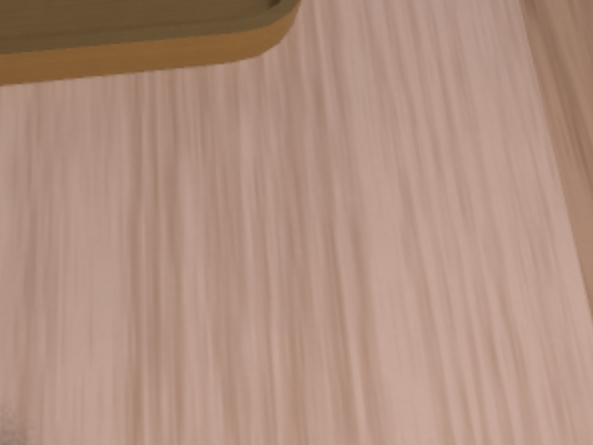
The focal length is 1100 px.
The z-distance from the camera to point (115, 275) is 0.280 m.
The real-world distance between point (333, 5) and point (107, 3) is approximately 0.071 m.
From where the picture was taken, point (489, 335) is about 0.299 m away.
